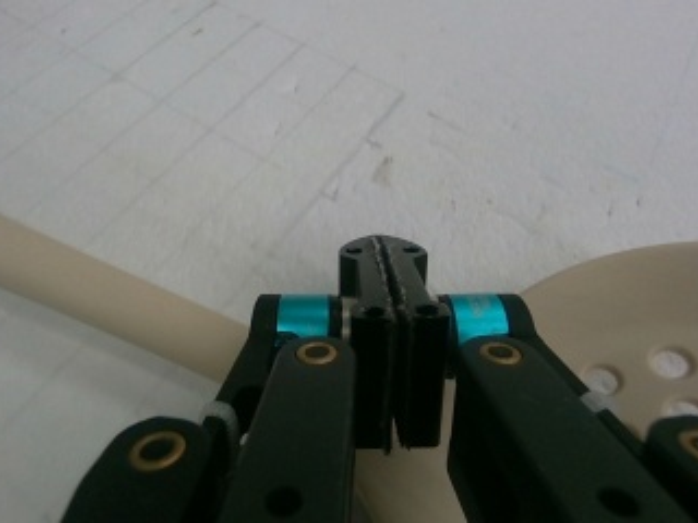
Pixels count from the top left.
I'm trying to tell which is farther from the camera, the surface at (382, 310) or the slotted spoon at (31, 271). Answer in a sentence.
Answer:
Between the surface at (382, 310) and the slotted spoon at (31, 271), the one lying at greater depth is the slotted spoon at (31, 271).
Looking at this photo, what's the depth of the surface at (642, 173)? Answer in a sentence.
Answer:
From the viewpoint of this photo, the surface at (642, 173) is 14.4 centimetres away.
How far is the surface at (555, 253) from where the picture was taken? Answer in a sentence.
Answer:
In camera coordinates, the surface at (555, 253) has a depth of 12.8 centimetres.
distance from camera to the surface at (40, 452)? Tell me briefly.
Answer:
The surface at (40, 452) is at a depth of 9.3 centimetres.
In terms of depth, which comes first from the camera: the surface at (265, 271) or the surface at (195, 59)? Answer in a sentence.
Answer:
Depth-wise, of the surface at (265, 271) and the surface at (195, 59), the nearer is the surface at (265, 271).
What's the distance from my viewpoint to the surface at (149, 293)? Answer in a sentence.
Answer:
The range from the camera to the surface at (149, 293) is 11.2 centimetres.
